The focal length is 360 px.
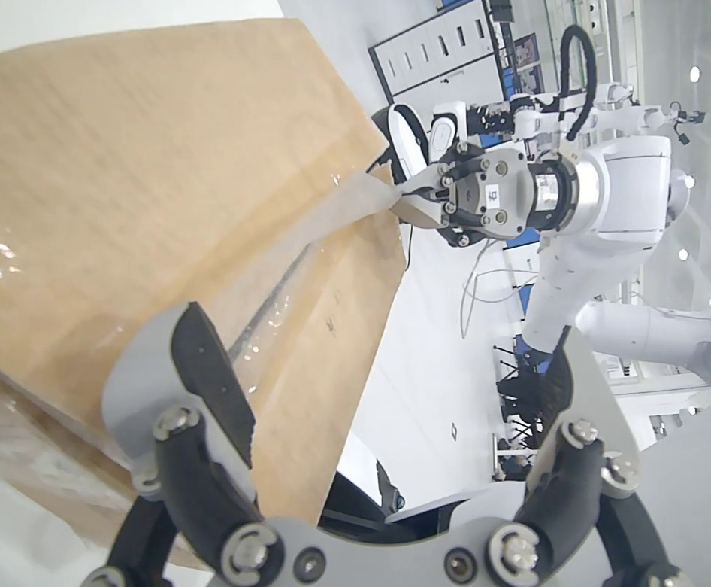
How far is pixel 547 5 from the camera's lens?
16.586ft

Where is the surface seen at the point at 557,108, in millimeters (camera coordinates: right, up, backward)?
(1025, 947, -1764)

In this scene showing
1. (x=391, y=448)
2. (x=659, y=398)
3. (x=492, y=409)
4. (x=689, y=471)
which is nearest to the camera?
(x=689, y=471)

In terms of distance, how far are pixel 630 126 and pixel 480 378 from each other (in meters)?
2.966

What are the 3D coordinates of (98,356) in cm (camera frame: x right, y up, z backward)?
(-7.2, -1.8, -10.4)

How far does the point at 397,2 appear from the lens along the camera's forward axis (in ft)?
11.750

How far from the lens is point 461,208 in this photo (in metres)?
0.292

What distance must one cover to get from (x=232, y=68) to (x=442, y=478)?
2.735 m

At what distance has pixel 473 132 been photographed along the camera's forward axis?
2.147 metres

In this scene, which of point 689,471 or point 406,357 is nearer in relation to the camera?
point 689,471

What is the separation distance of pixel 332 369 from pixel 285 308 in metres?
0.063

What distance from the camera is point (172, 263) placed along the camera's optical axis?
133 mm

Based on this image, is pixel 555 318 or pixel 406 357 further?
pixel 406 357

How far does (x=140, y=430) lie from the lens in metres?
0.086

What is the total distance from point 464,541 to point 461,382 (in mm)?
3448

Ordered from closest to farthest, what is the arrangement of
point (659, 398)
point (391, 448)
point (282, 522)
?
1. point (282, 522)
2. point (391, 448)
3. point (659, 398)

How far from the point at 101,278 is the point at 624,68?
7165mm

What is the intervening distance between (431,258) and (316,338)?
3.219 metres

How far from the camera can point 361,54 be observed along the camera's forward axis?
8.561 ft

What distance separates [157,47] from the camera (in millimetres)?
165

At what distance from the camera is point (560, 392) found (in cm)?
9.5

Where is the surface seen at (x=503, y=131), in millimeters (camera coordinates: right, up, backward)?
(842, 925, -2008)

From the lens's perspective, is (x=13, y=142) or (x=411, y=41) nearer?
(x=13, y=142)
